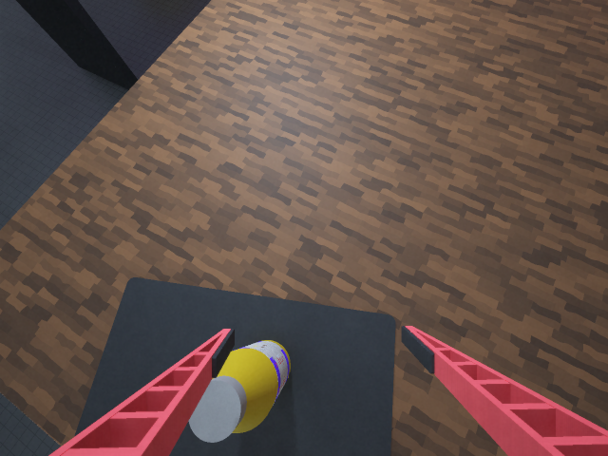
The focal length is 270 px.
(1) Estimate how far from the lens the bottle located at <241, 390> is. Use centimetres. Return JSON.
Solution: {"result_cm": 16.2}
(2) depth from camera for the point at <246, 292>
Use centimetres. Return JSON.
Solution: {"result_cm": 33.1}
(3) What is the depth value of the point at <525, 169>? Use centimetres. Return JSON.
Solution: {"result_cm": 36.1}
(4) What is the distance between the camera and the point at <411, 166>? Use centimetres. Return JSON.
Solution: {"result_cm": 37.2}
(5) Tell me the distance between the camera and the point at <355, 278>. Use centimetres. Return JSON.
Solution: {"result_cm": 32.8}
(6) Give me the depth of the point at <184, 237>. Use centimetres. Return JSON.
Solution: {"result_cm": 35.8}
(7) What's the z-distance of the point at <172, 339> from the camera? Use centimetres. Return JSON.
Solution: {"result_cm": 31.6}
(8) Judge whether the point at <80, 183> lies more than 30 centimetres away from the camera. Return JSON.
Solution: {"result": true}
